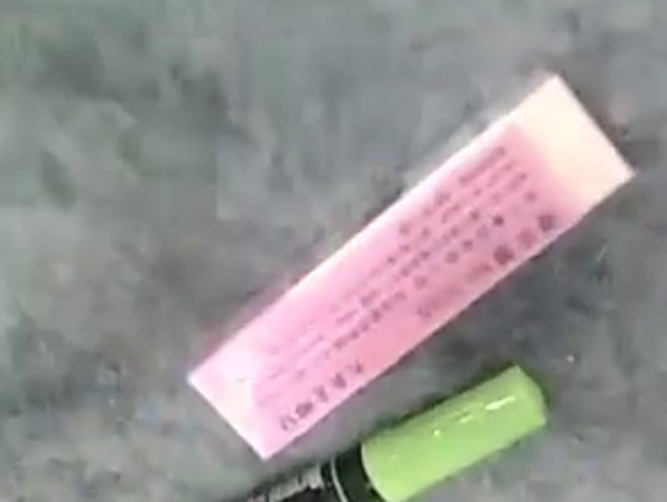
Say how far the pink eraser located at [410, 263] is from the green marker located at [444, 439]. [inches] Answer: Approximately 1.1 inches.
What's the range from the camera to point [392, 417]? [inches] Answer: It's roughly 5.8 inches from the lens.
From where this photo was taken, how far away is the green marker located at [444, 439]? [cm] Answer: Its depth is about 14.1 centimetres.
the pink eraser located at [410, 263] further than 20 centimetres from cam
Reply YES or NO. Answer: NO
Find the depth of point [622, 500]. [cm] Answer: I'd estimate 14.8 centimetres.
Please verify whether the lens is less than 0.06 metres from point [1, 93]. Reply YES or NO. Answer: NO
